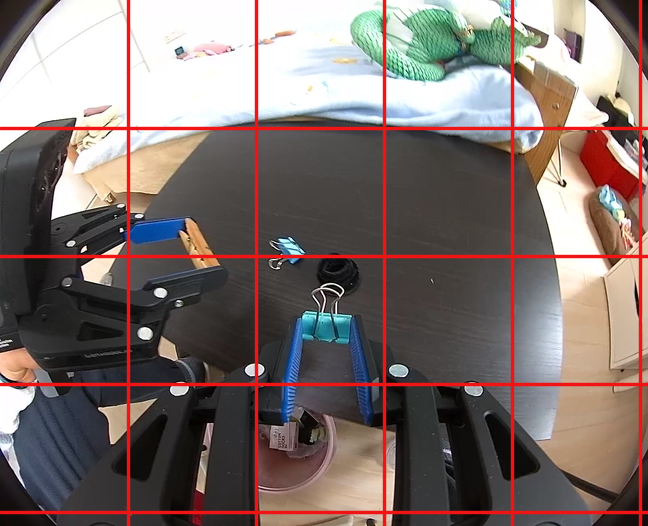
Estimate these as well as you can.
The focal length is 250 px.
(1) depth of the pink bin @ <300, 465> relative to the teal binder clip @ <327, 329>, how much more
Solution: 25 centimetres
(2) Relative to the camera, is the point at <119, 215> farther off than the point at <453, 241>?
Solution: no
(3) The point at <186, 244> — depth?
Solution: 16 centimetres
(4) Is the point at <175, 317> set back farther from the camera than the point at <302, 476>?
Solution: no
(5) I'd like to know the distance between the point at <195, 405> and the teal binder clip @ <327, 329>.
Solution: 8 centimetres
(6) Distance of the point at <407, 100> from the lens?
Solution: 31 centimetres
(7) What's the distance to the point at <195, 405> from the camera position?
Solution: 6 centimetres
